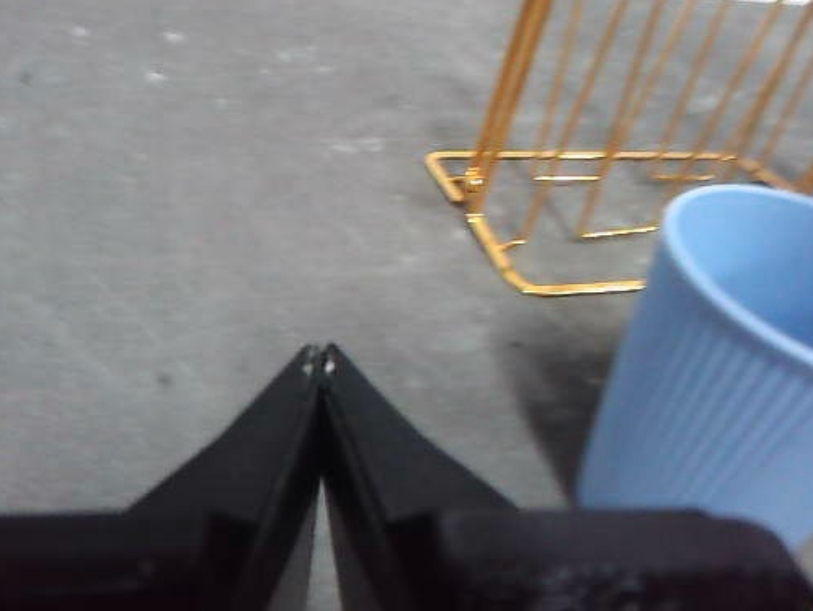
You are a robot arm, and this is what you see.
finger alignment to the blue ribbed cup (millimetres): right: 100, down: 44
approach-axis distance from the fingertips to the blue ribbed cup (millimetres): 46
